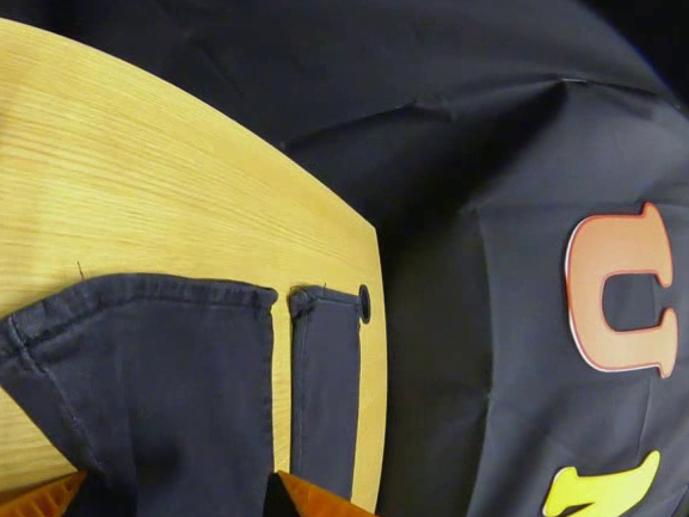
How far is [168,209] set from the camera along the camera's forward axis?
167 millimetres

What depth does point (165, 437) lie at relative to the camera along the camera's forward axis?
0.439ft

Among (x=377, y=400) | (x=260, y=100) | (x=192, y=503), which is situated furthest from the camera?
(x=260, y=100)

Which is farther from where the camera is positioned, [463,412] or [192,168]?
[463,412]

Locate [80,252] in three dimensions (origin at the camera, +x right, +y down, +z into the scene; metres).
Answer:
(-0.094, -0.006, 0.115)

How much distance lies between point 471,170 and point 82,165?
63.7 centimetres

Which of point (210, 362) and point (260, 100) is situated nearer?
point (210, 362)

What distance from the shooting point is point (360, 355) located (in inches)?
16.87

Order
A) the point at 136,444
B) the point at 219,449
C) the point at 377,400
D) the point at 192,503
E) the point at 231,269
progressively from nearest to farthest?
the point at 136,444, the point at 192,503, the point at 219,449, the point at 231,269, the point at 377,400

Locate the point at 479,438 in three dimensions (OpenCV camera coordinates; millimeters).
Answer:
(257, 310, 557)

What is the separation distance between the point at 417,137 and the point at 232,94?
0.334 meters

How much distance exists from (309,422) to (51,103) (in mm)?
297

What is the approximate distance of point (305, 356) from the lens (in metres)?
0.281

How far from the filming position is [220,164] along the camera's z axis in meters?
0.216

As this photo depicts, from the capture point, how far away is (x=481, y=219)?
62.7 cm

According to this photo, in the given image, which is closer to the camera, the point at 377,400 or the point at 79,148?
the point at 79,148

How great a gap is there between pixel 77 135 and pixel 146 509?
0.185m

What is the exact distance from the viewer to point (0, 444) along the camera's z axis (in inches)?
2.63

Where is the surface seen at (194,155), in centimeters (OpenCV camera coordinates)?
(-7.6, -6.6, 19.1)

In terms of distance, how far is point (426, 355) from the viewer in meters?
0.623

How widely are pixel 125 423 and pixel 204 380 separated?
54mm

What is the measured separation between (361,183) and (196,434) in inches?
24.57

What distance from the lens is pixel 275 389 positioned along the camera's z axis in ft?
0.797
